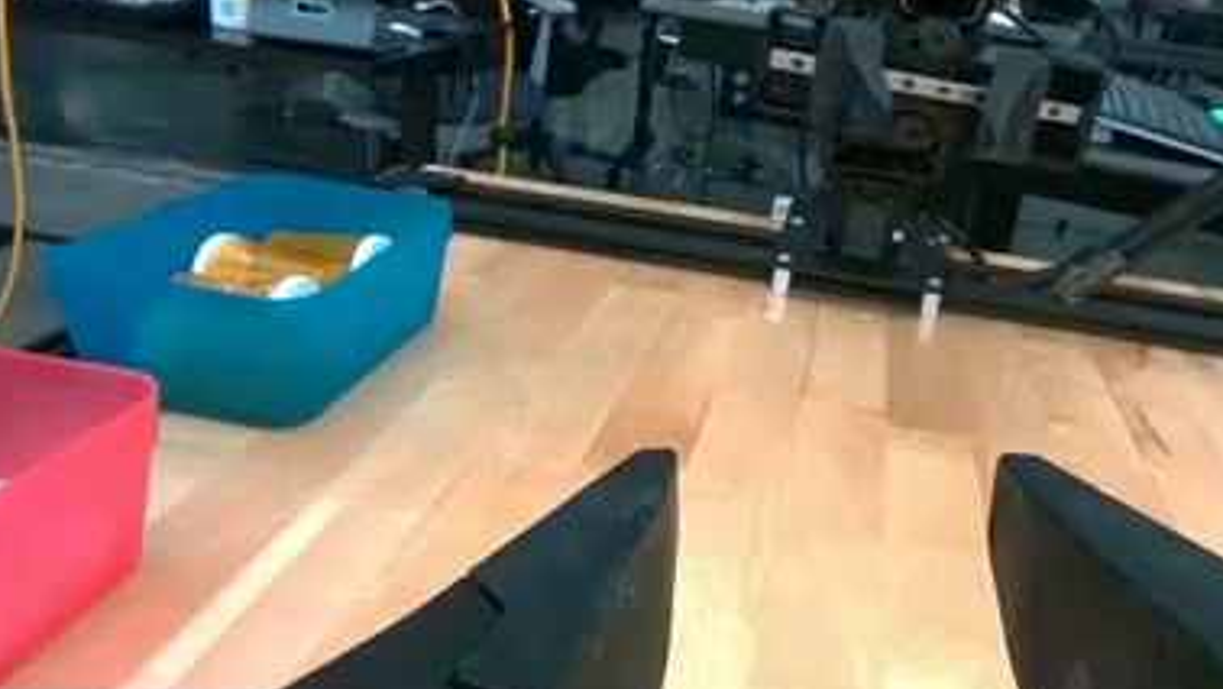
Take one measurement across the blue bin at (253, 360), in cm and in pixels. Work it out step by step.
Real span ≈ 18.9 cm
Edge pixels: (46, 266), (427, 322)
Span in the image = √((427 - 46)² + (322 - 266)²) = 385 px
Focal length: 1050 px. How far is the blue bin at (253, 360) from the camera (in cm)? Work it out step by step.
Depth = focal length × real span / span in the image = 1050 × 18.9 / 385 = 51.5 cm
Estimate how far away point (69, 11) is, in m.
1.85
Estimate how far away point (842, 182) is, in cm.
76.0
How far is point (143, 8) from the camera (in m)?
1.88
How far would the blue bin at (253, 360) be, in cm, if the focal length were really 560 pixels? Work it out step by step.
Depth = focal length × real span / span in the image = 560 × 18.9 / 385 = 27.5 cm
